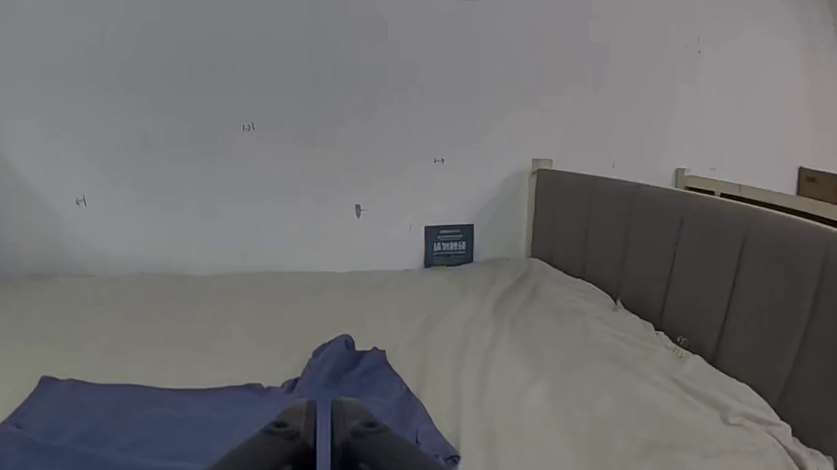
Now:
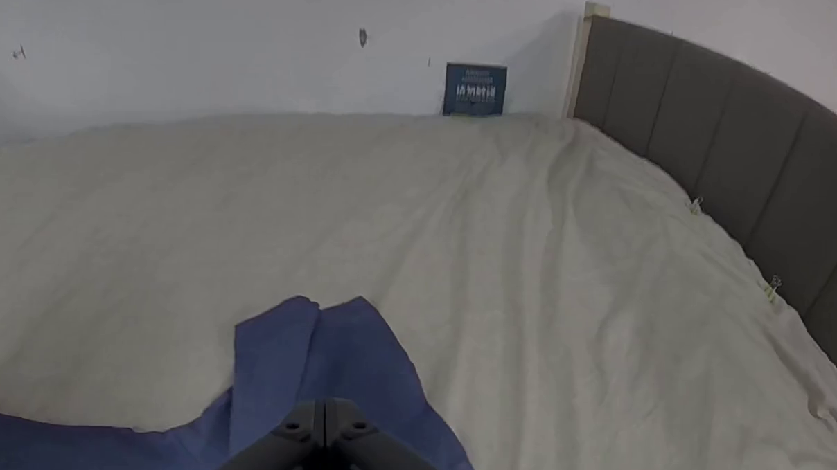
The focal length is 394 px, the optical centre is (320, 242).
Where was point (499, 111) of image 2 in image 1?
[470, 260]
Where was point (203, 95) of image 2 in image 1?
[232, 255]
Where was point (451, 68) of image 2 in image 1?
[428, 229]
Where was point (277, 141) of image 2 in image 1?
[294, 292]
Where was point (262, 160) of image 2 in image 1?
[284, 306]
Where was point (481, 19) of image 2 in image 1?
[449, 187]
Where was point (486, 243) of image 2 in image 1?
[440, 352]
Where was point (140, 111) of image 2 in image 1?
[180, 263]
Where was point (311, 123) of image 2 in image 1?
[319, 279]
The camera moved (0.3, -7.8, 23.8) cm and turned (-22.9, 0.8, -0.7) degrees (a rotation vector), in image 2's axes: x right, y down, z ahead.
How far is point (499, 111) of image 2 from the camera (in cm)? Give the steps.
In image 1: (470, 260)
Lens distortion: too large to triangulate
Depth by eye ≈ 99.5 cm
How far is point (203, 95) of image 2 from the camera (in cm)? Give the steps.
In image 1: (232, 255)
Lens distortion: too large to triangulate
Depth by eye ≈ 96.5 cm
